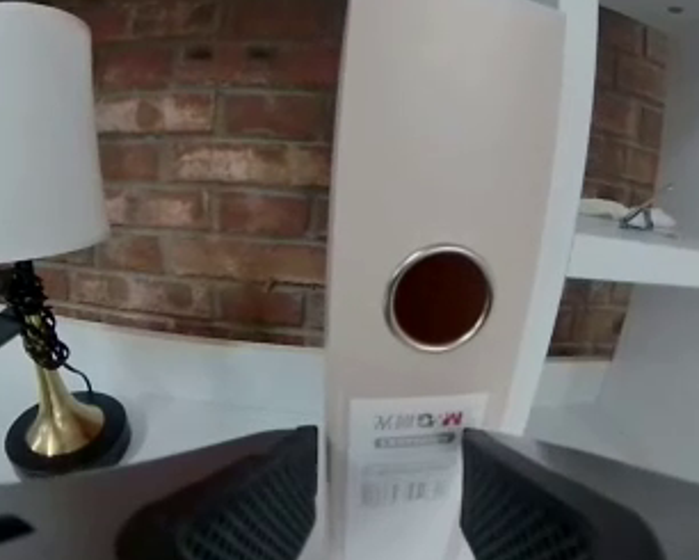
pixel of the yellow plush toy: Not in view.
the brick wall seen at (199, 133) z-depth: 15.0 inches.
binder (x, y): (442, 133)
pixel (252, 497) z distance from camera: 2.7 inches.
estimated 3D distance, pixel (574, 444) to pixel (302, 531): 14.3 inches.
